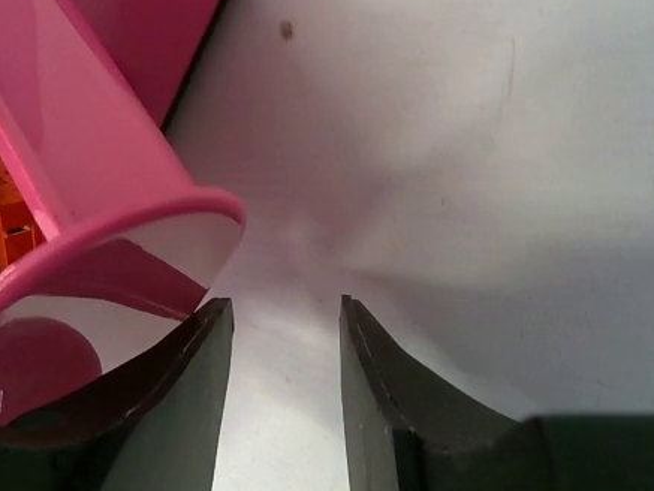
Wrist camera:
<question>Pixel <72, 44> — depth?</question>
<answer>4.2 inches</answer>
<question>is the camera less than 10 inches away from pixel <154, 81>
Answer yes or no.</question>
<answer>Yes</answer>
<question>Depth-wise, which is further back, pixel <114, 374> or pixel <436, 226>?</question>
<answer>Pixel <436, 226></answer>
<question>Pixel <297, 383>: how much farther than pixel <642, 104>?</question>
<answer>3.7 inches</answer>
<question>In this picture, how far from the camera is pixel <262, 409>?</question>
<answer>8.6 inches</answer>
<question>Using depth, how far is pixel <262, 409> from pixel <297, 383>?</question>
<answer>1.1 inches</answer>
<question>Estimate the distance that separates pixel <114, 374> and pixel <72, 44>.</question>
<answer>2.4 inches</answer>
